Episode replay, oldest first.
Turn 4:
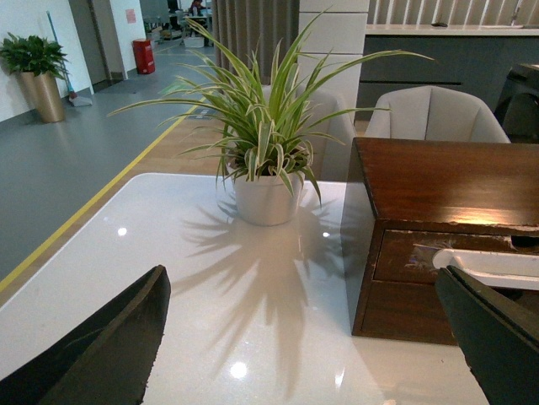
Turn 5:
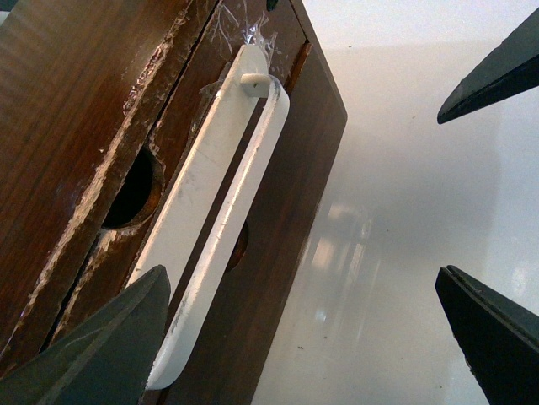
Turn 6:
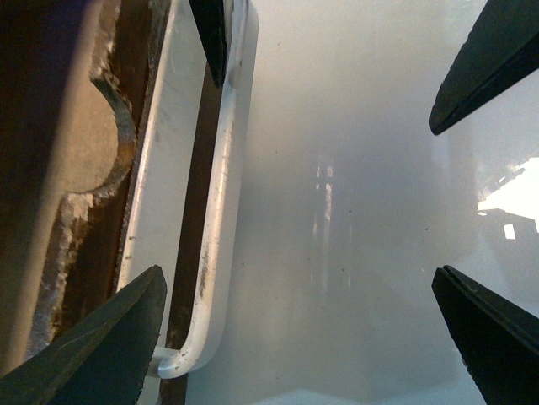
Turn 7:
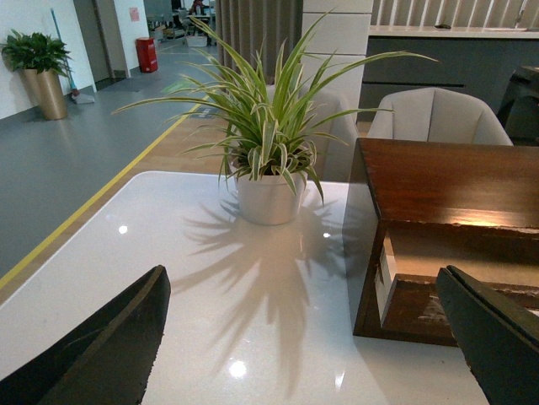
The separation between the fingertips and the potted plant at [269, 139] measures 0.421 m.
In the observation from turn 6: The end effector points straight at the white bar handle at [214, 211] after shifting 0.027 m to the left and 0.012 m up.
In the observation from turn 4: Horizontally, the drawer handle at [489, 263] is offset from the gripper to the right.
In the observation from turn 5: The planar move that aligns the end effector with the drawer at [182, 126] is 0.052 m to the left and 0.020 m up.
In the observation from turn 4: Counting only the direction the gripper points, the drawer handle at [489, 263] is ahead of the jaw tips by 0.217 m.
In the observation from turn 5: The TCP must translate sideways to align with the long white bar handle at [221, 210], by 0.031 m to the left.
